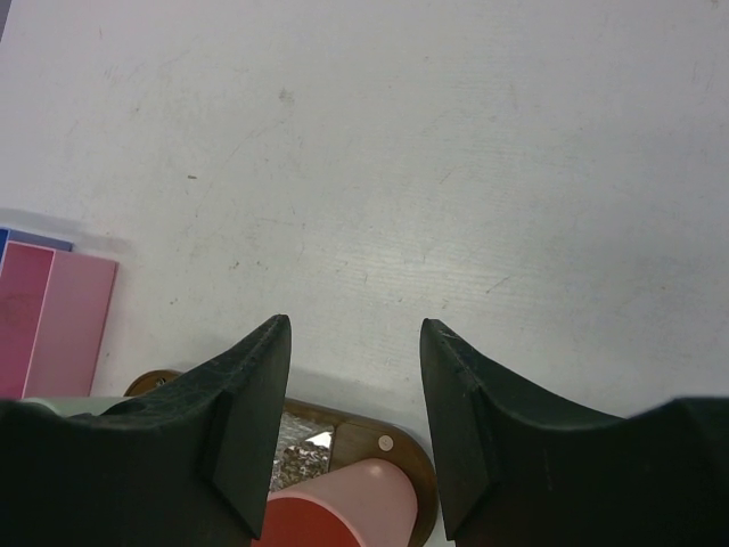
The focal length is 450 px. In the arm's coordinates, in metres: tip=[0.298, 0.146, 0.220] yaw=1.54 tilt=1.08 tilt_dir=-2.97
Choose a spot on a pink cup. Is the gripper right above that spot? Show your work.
Pink cup: at (360, 504)
Where the gripper would land: (455, 341)
Error right in the image ≈ -0.031 m
Error up in the image ≈ -0.086 m
Image right, in the arm's axes = (cos(yaw), sin(yaw)) = (cos(1.54), sin(1.54)) = (0.031, 1.000)
Image up, in the arm's axes = (-sin(yaw), cos(yaw)) = (-1.000, 0.031)
Move = error right × image right + error up × image up = -0.031 × (0.031, 1.000) + (-0.086) × (-1.000, 0.031) = (0.085, -0.034) m
Target = tip + move = (0.298, 0.146) + (0.085, -0.034) = (0.383, 0.112) m
Distance to move = √(0.085² + (-0.034)²) = 0.092 m
Lined up (within 0.02 m)? 0.092 ≥ 0.02, so no
